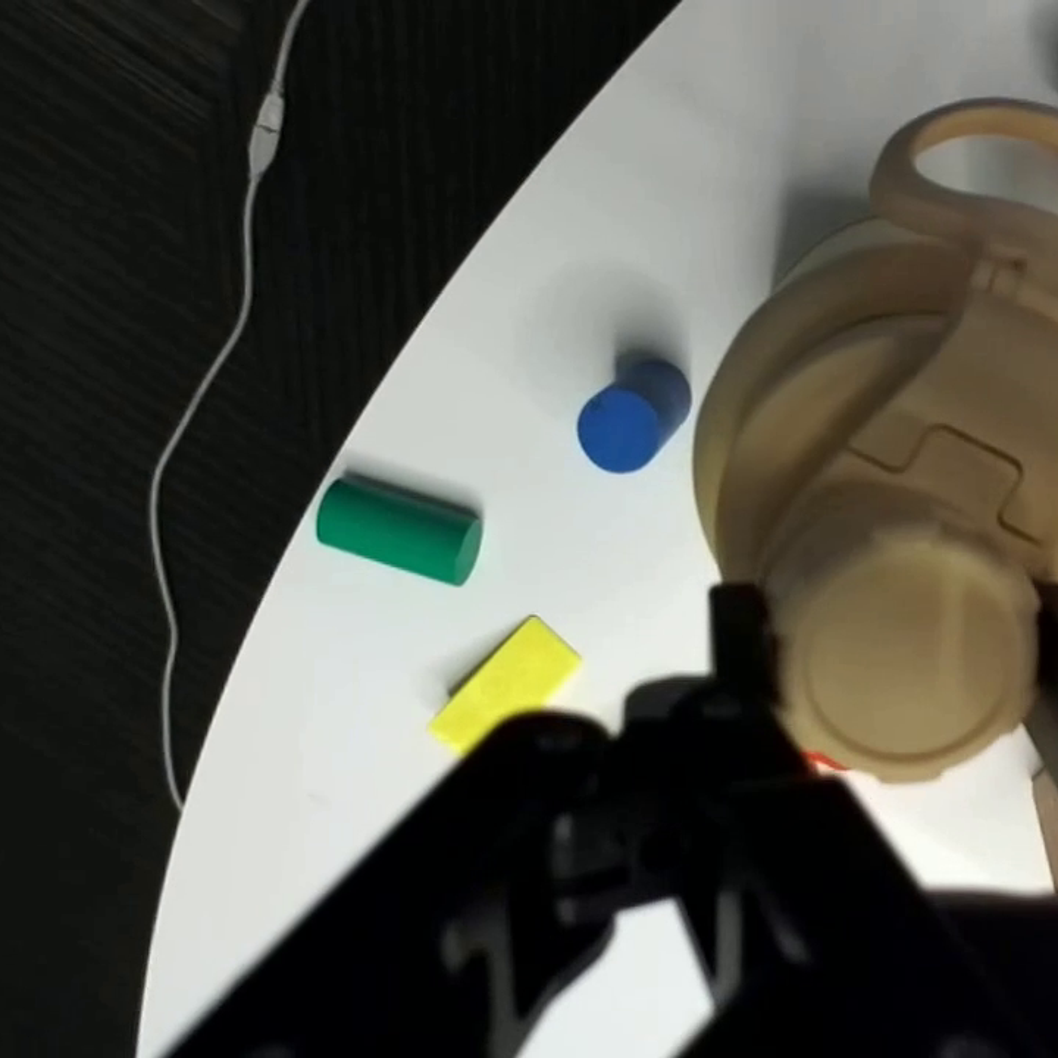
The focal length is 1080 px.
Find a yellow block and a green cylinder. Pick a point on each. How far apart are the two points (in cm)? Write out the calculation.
Yellow block: pixel (504, 682), depth ≈ 45.6 cm
Green cylinder: pixel (397, 531), depth ≈ 42.8 cm
Difference in the image plane ≈ 7.4 cm
Depth difference = 45.6 - 42.8 = 2.8 cm
Straight-line distance = sqrt(difference in the image plane^2 + depth difference^2) = sqrt(7.4^2 + 2.8^2) = 7.9 cm
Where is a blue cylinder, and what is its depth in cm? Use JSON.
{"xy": [629, 415], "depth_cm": 35.8}
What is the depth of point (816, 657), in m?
0.15
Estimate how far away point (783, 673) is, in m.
0.15
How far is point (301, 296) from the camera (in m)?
1.24
